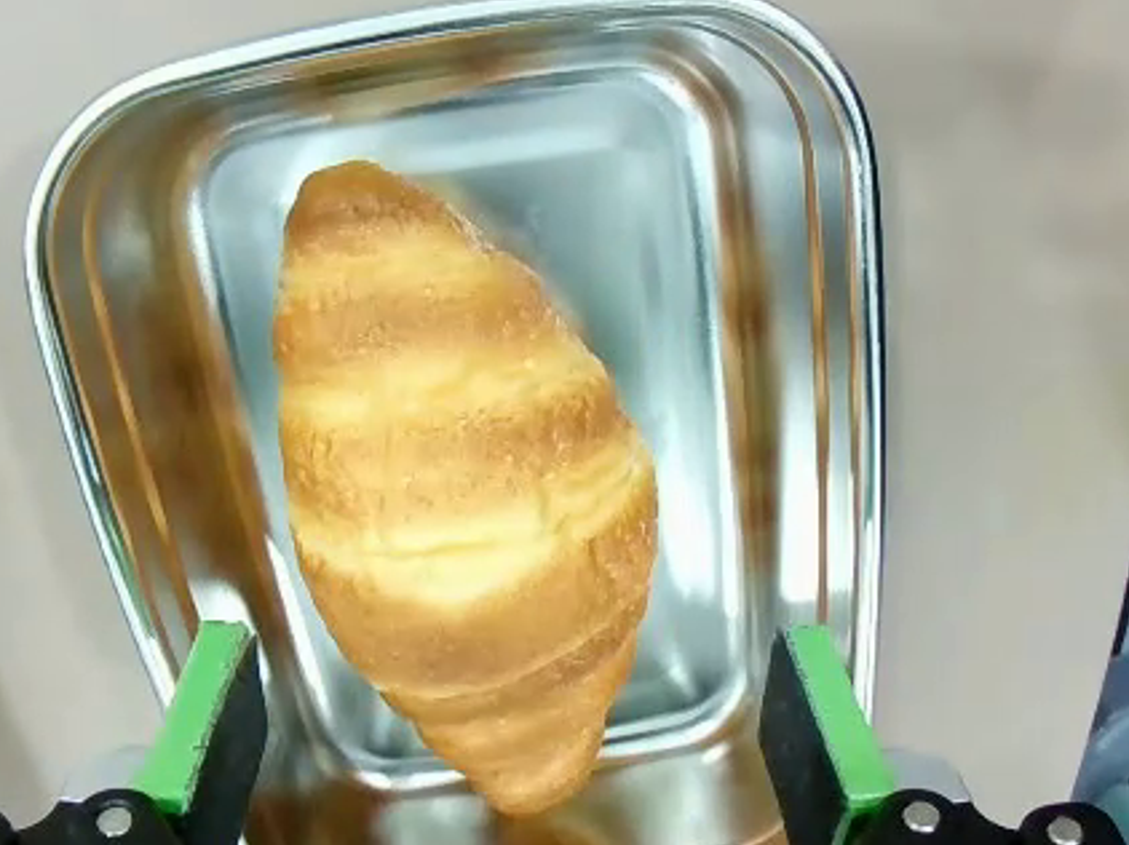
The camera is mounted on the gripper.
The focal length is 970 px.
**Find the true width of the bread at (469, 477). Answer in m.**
0.065m.

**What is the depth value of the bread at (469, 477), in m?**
0.154m.

